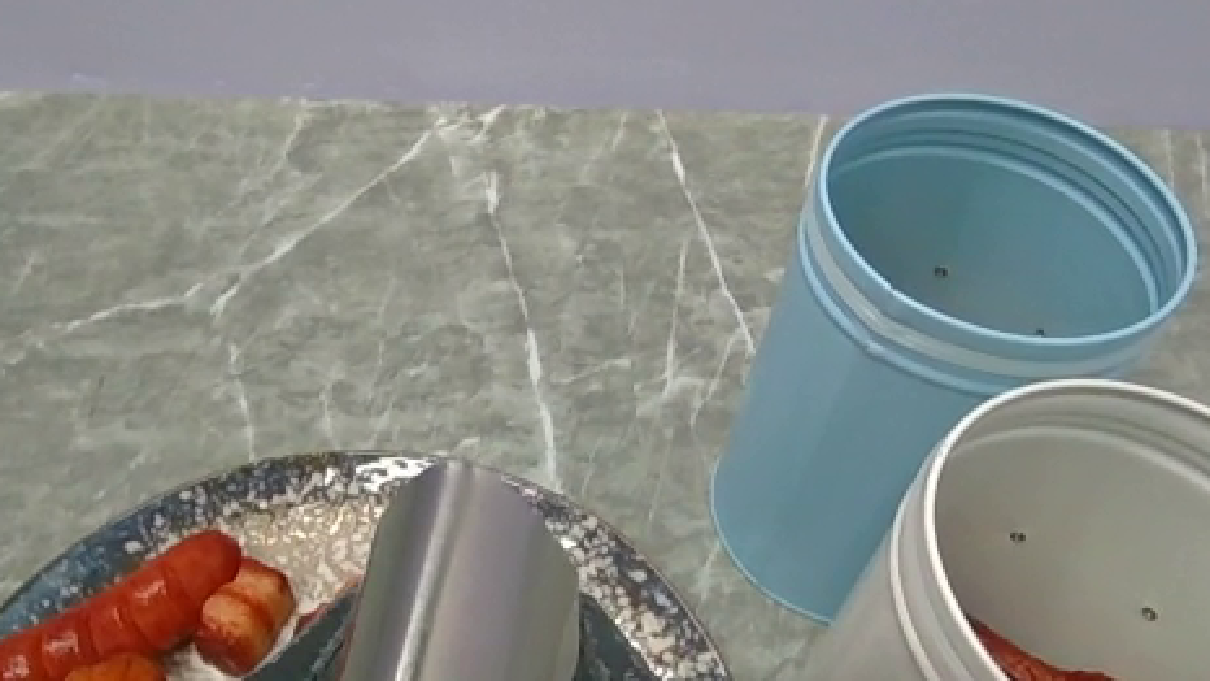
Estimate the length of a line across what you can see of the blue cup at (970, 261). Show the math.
Actual size ≈ 17.1 cm
Opposite edges: (714, 476), (1113, 143)
Size in pixels = √((1113 - 714)² + (476 - 143)²) = 520 px
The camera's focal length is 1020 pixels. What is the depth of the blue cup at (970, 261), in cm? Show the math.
Distance from the camera = focal length · actual size / size in pixels = 1020 · 17.1 / 520 = 33.5 cm
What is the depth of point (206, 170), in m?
0.511
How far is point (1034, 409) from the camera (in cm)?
25.4
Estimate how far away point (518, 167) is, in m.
0.522
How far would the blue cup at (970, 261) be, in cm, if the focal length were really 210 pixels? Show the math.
Distance from the camera = focal length · actual size / size in pixels = 210 · 17.1 / 520 = 6.9 cm
